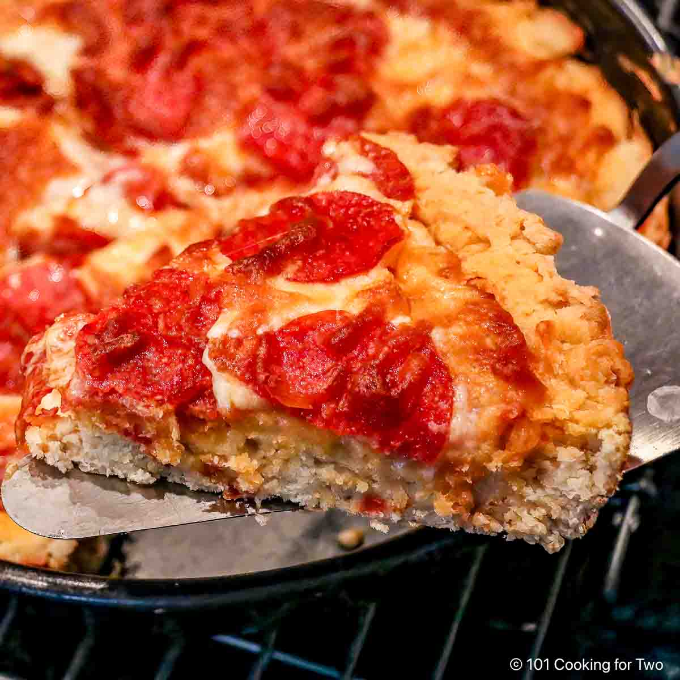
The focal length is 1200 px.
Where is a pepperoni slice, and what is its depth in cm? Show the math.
Position in the image: (354, 378)
Opposite edges: (224, 339), (450, 408)
Size in the image = √((450 − 224)² + (408 − 339)²) = 236 px
Actual size ≈ 4.3 cm
Depth = focal length × actual size / size in the image = 1200 × 4.3 / 236 = 21.9 cm
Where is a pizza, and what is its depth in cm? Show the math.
Position in the image: (355, 357)
Opposite edges: (26, 361), (621, 357)
Size in the image = √((621 − 26)² + (361 − 357)²) = 595 px
Actual size ≈ 11.4 cm
Depth = focal length × actual size / size in the image = 1200 × 11.4 / 595 = 23.0 cm
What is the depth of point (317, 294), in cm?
23.4
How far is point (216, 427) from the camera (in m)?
0.230
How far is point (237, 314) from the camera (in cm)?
22.9
